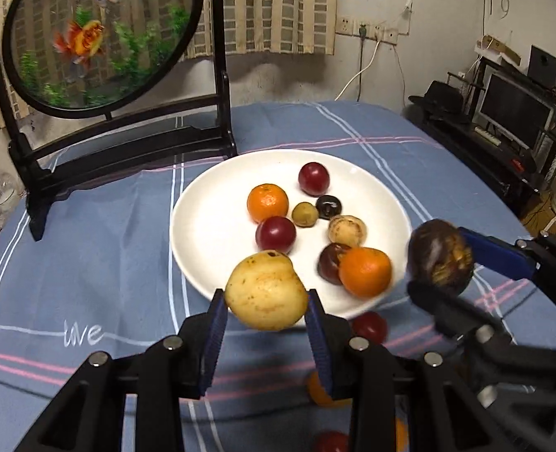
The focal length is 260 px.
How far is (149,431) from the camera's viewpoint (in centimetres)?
3.8

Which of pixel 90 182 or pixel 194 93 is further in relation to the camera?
pixel 194 93

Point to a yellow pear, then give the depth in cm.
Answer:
(265, 295), 10.1 cm

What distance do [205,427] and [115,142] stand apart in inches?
20.26

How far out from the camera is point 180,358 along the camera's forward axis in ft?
0.228

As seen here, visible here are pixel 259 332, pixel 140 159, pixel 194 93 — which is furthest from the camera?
pixel 194 93

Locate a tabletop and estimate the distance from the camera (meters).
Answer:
[58, 257], 0.233 meters

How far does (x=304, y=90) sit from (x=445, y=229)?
103.7 centimetres

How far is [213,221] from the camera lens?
279 millimetres

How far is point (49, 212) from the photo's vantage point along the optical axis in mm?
292

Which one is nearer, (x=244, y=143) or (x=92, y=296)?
(x=92, y=296)

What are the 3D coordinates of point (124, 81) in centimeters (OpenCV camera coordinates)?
(-20.1, -19.6, 25.5)

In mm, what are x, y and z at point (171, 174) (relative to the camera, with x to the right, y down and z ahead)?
(-160, -79, 358)

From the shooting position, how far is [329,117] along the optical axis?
481 mm

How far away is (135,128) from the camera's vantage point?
1.571 ft

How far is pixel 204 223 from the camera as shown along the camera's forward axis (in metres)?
0.272

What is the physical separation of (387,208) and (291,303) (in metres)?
0.226

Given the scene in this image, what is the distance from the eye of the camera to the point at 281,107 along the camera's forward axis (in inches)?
20.36
